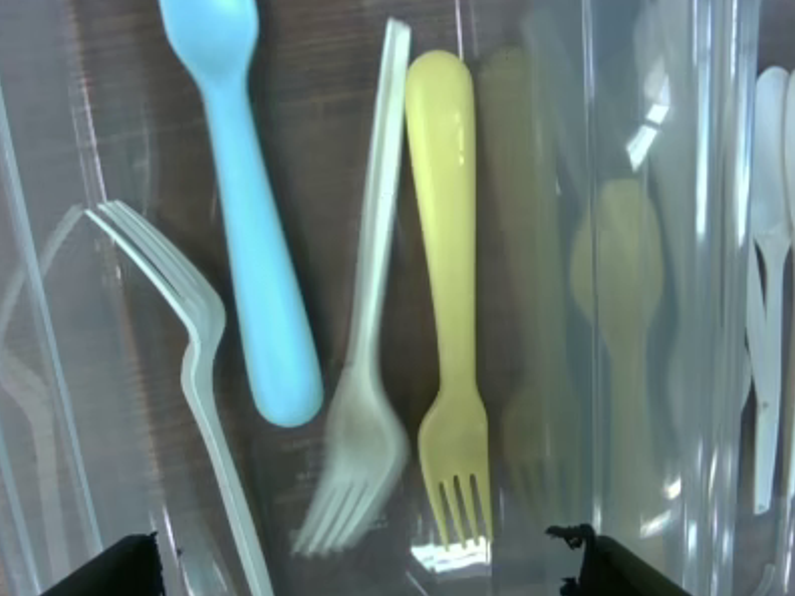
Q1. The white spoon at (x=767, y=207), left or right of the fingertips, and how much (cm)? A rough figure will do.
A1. right by 14

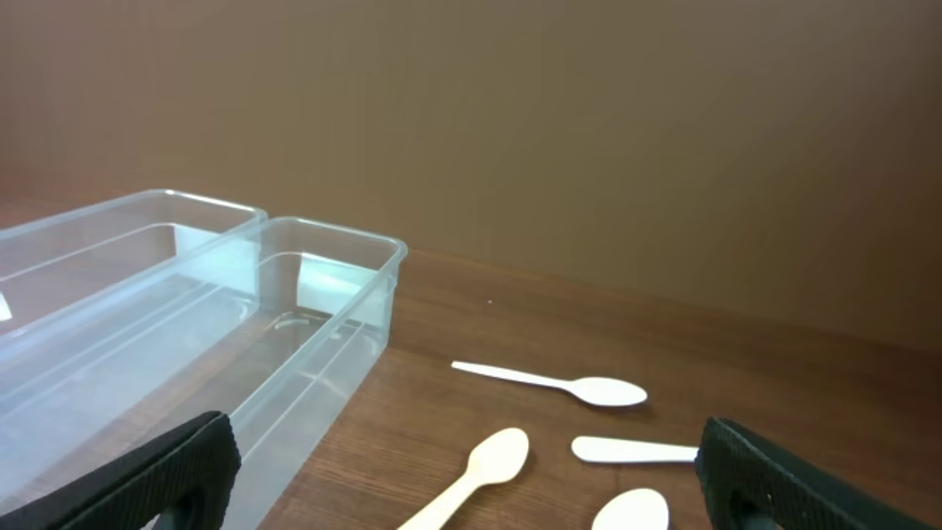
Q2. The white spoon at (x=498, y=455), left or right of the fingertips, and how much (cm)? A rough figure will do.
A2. right by 2

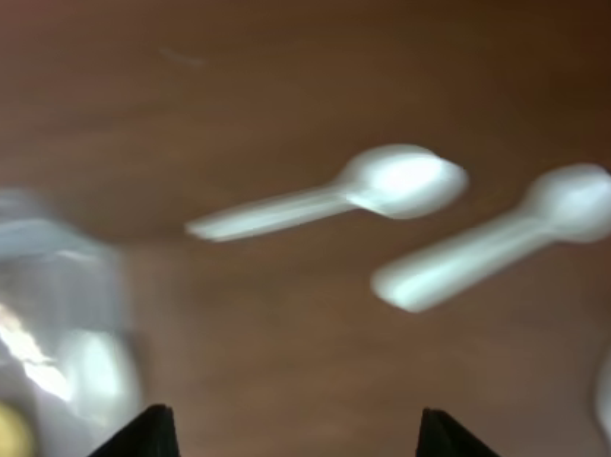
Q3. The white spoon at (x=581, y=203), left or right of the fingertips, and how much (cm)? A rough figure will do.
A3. right by 18

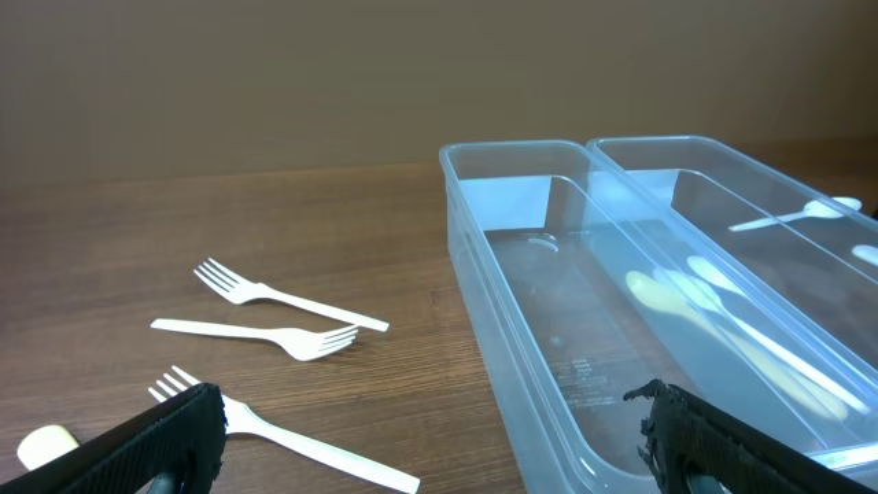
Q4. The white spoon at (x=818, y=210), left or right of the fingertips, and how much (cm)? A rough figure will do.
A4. right by 28

